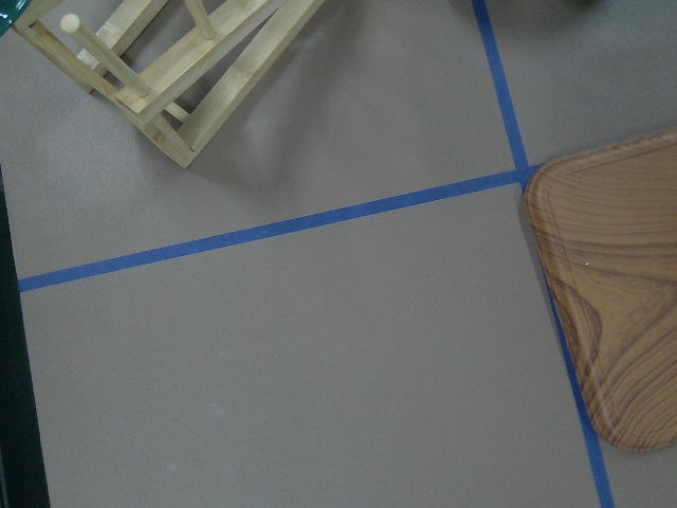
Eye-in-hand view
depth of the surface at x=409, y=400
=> 14.3 in
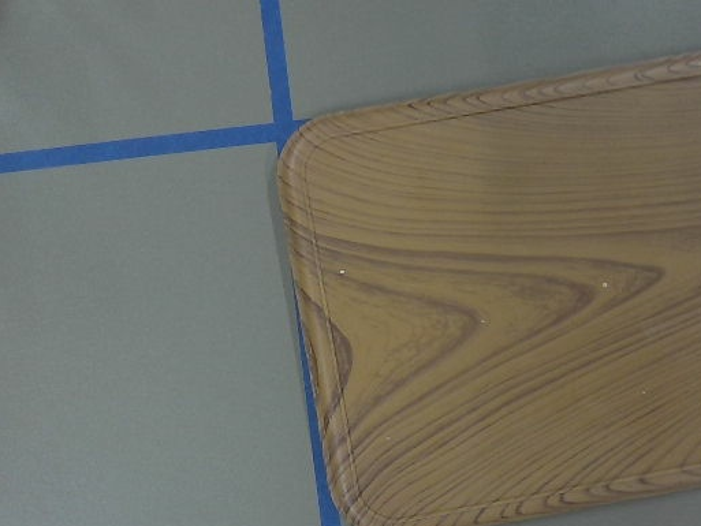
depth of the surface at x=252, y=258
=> 12.9 in
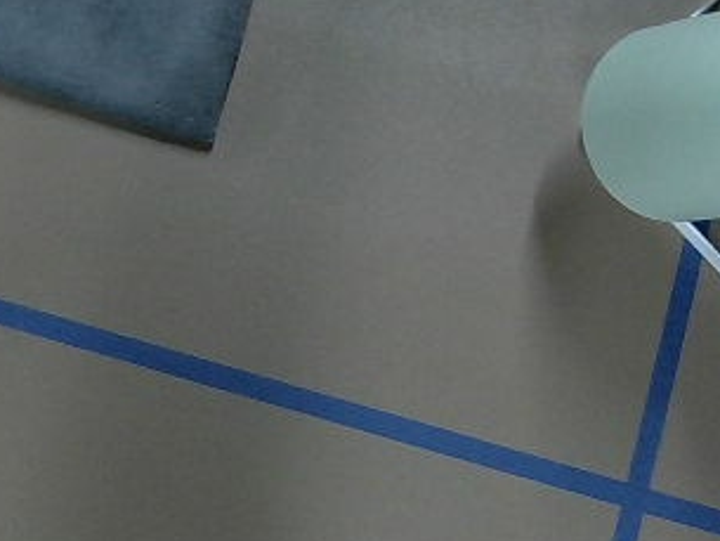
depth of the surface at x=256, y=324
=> 18.4 in
